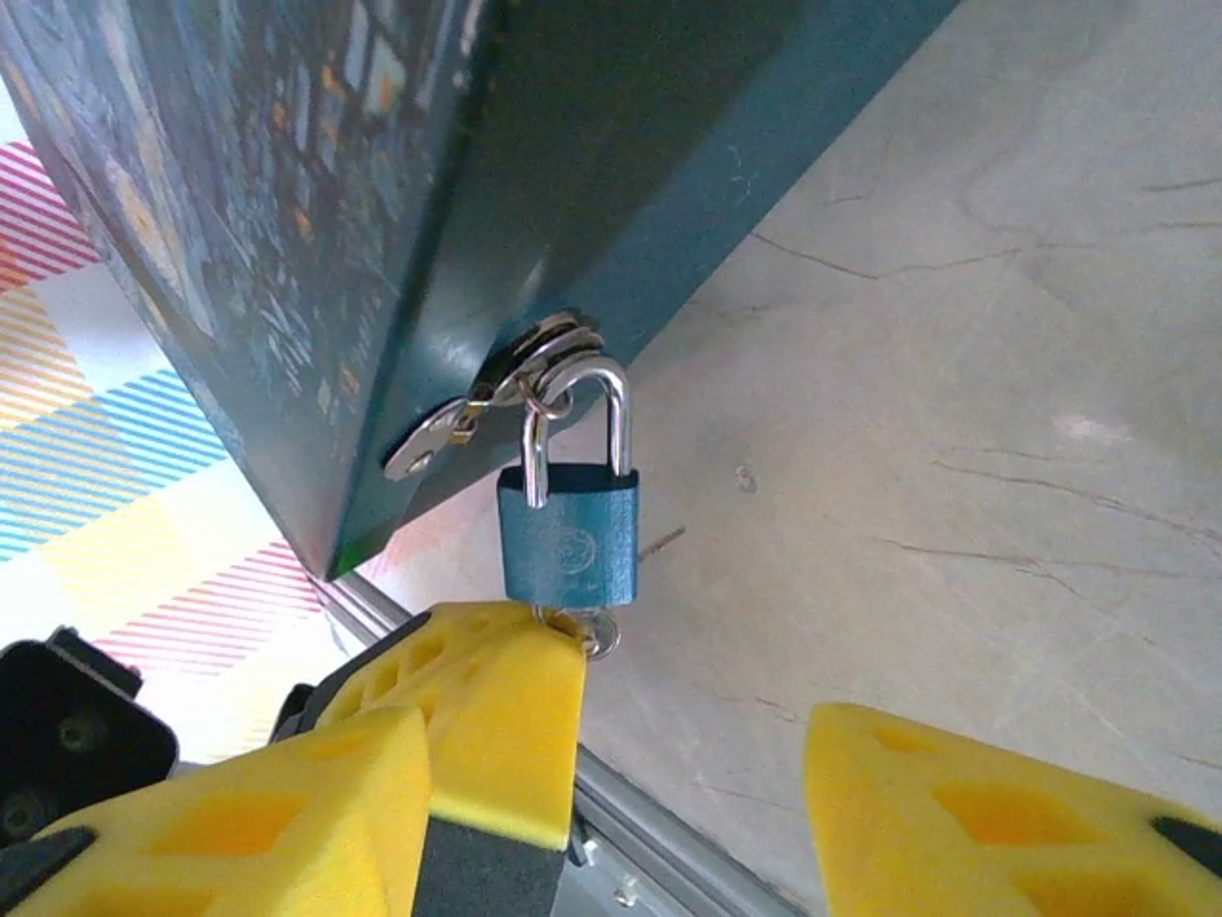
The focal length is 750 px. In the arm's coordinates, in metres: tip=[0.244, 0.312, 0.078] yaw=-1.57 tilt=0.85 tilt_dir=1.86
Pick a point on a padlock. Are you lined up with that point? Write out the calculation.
Padlock: pixel (571, 541)
Where the gripper would land, going straight down: (905, 494)
Error right in the picture ~ -0.036 m
Error up in the picture ~ -0.006 m
Picture right, in the arm's axes = (cos(yaw), sin(yaw)) = (cos(-1.57), sin(-1.57)) = (0.001, -1.000)
Picture up, in the arm's axes = (-sin(yaw), cos(yaw)) = (1.000, 0.001)
Move = error right * picture right + error up * picture up = -0.036 * (0.001, -1.000) + (-0.006) * (1.000, 0.001) = (-0.006, 0.036) m
Goal = tip + move = (0.244, 0.312) + (-0.006, 0.036) = (0.238, 0.348) m
Distance to move = sqrt((-0.006)**2 + 0.036**2) = 0.036 m
Lined up (within 0.02 m)? 0.036 >= 0.02, so no
